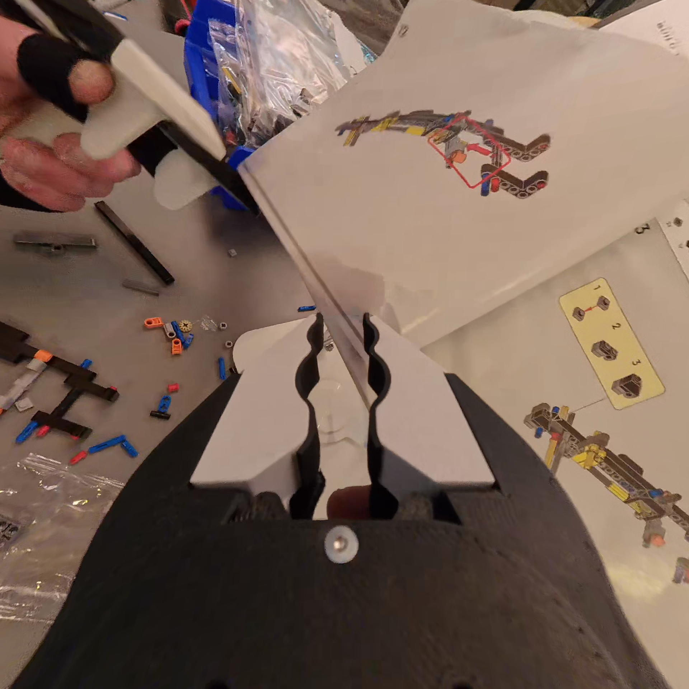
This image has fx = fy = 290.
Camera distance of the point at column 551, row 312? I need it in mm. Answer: 168 mm
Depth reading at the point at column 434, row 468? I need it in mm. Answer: 66 mm
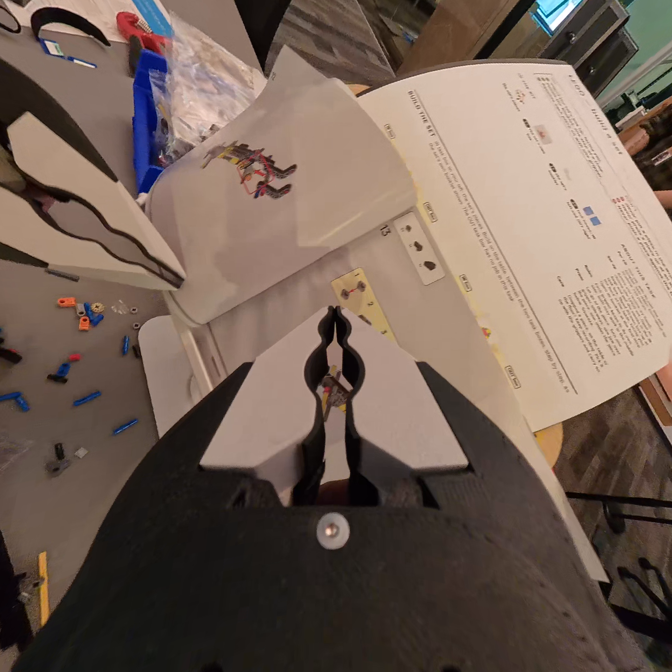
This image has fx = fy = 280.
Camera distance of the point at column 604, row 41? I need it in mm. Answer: 1240 mm
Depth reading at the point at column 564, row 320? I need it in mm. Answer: 200 mm
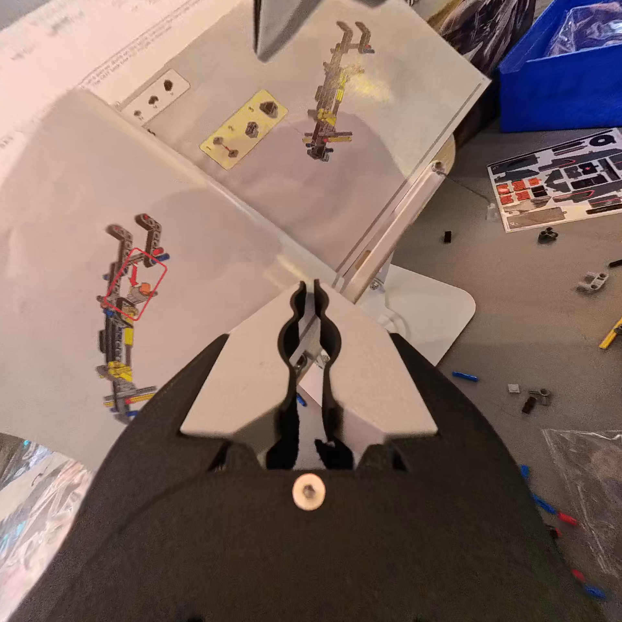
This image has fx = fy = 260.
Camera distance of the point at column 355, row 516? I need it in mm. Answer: 46 mm
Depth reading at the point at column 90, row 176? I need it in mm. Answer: 154 mm
